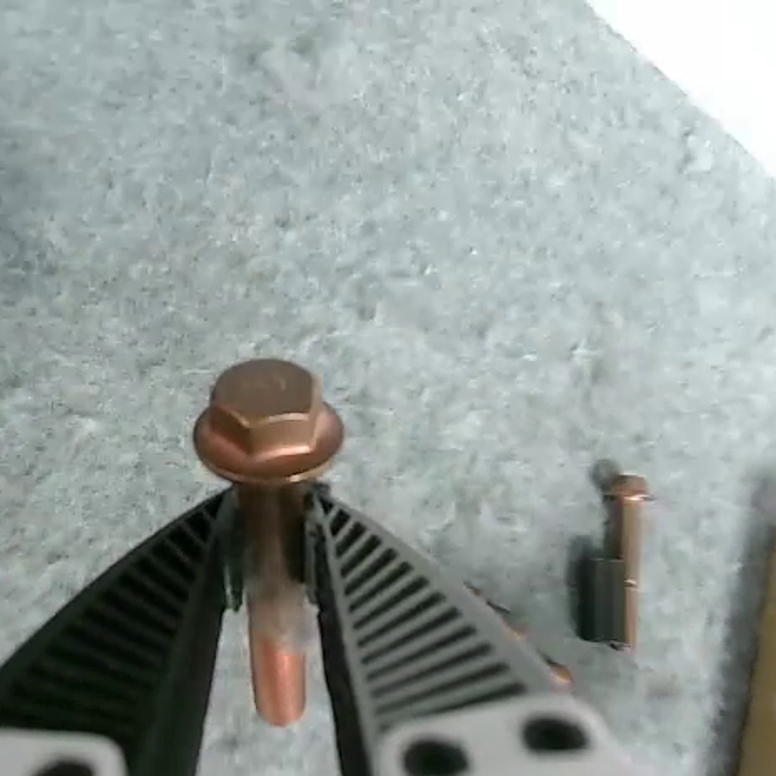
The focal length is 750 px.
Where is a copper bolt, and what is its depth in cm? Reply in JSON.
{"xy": [627, 492], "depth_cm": 32.1}
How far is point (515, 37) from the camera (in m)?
0.377
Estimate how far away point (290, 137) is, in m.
0.314
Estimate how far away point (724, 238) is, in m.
0.403
